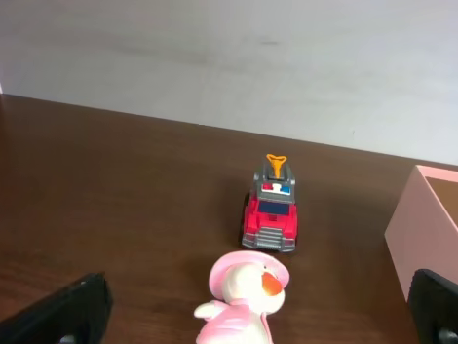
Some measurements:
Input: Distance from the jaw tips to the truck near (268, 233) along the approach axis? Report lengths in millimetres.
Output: 192 mm
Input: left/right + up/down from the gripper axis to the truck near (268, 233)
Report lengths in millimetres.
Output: 7 mm to the right / 121 mm down
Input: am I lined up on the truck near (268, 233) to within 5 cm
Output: No
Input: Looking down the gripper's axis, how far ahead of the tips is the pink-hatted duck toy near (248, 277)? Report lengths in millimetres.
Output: 110 mm
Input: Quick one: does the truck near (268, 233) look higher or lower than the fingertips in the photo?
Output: Higher
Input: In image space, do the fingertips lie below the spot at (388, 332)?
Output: No
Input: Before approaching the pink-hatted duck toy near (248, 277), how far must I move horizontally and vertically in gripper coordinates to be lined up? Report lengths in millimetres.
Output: 9 mm to the left / 101 mm down
